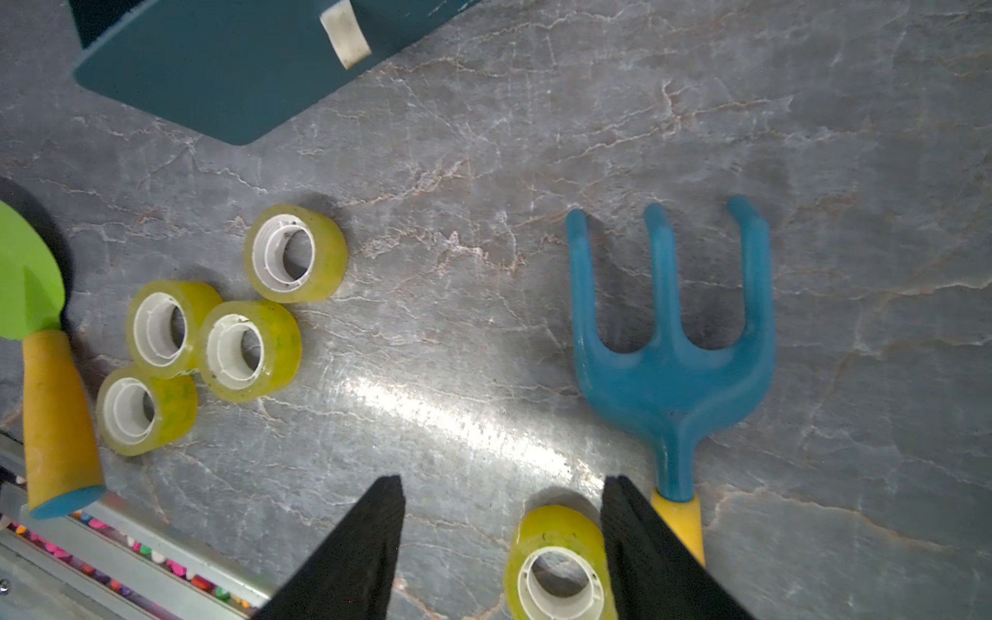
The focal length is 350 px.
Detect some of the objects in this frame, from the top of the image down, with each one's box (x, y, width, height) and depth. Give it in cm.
dark teal box: [70, 0, 408, 145]; 15.0 cm
blue toy garden fork: [567, 196, 209, 366]; 13.1 cm
yellow tape roll: [244, 204, 104, 99]; 17.3 cm
yellow tape roll: [126, 281, 96, 97]; 18.8 cm
yellow tape roll: [196, 301, 106, 101]; 17.9 cm
yellow tape roll: [96, 367, 101, 89]; 19.3 cm
yellow tape roll: [503, 505, 114, 115]; 14.7 cm

